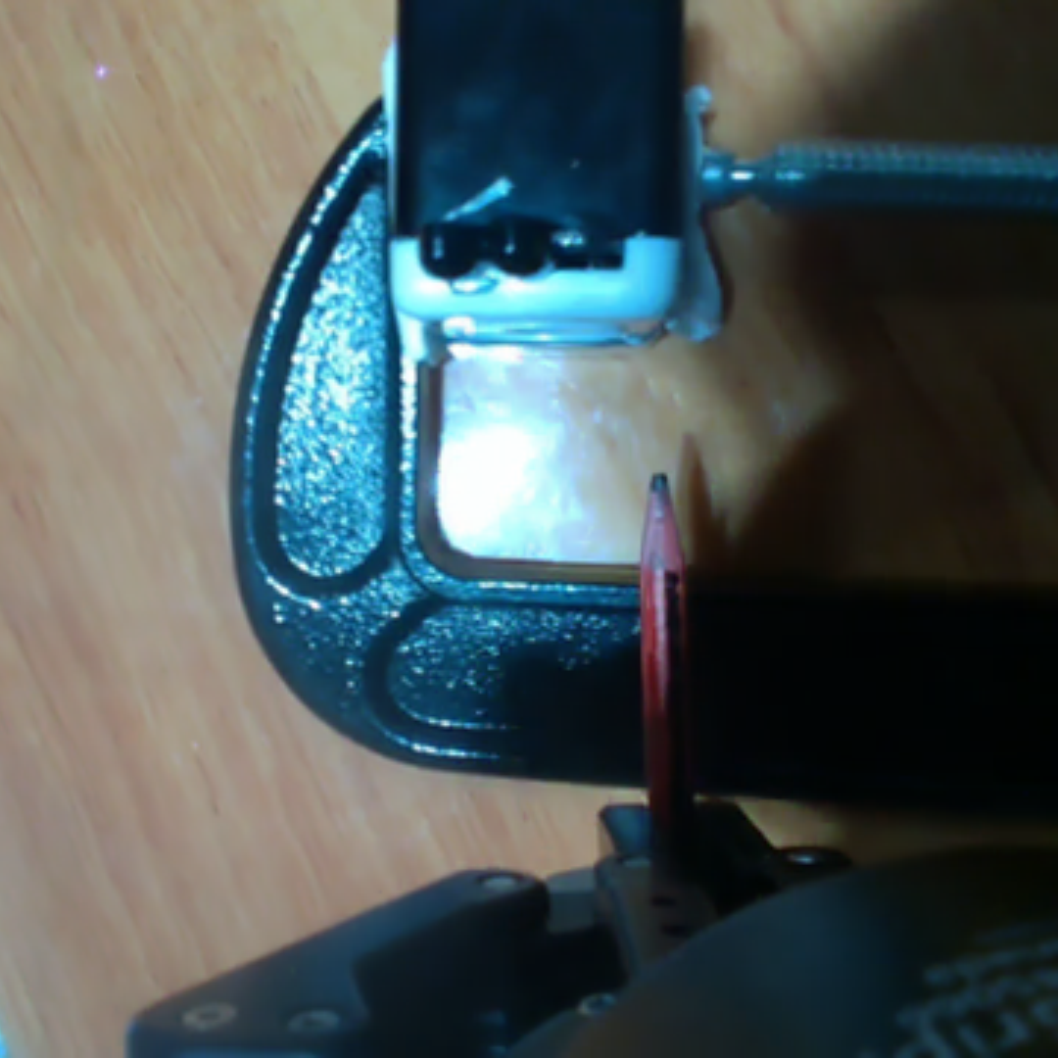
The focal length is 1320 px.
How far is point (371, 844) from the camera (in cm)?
29.9
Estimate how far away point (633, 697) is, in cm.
27.8
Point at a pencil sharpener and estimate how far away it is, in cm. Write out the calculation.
Location: (551, 254)
Edges: (389, 182), (697, 164)
Span in pixels = √((697 − 389)² + (182 − 164)²) = 309 px
Actual span ≈ 4.8 cm
Depth = focal length × actual span ÷ span in pixels = 1320 × 4.8 ÷ 309 = 20.5 cm
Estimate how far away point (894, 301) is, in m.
0.28
